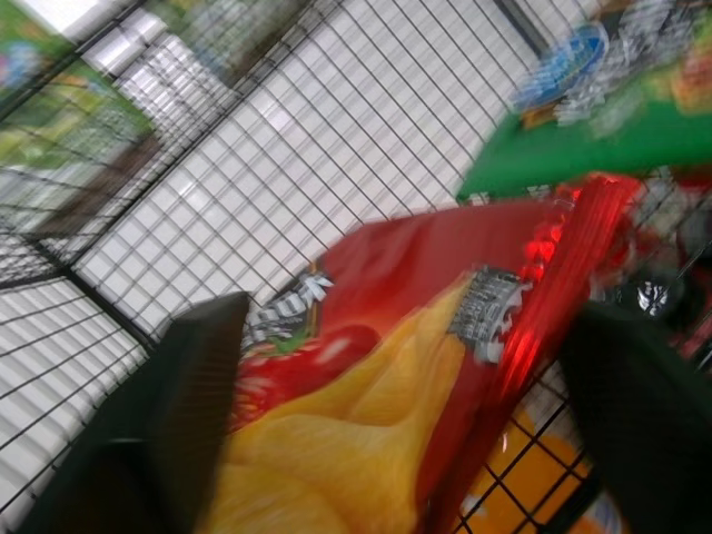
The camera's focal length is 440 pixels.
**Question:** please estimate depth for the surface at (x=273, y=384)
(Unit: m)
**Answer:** Roughly 0.122 m.

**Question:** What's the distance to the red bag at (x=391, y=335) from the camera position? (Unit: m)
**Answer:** Close to 0.104 m.

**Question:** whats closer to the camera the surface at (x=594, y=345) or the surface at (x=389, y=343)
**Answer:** It's the surface at (x=594, y=345).

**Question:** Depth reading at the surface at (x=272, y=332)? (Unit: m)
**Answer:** About 0.154 m from the camera.

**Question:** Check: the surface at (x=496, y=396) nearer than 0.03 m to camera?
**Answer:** nope

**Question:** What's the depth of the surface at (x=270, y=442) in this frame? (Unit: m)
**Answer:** Roughly 0.088 m.

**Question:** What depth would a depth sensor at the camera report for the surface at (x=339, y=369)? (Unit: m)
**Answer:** Estimated at 0.109 m.

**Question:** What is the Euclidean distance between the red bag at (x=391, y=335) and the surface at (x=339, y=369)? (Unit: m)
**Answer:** Best guess: 0.016 m.

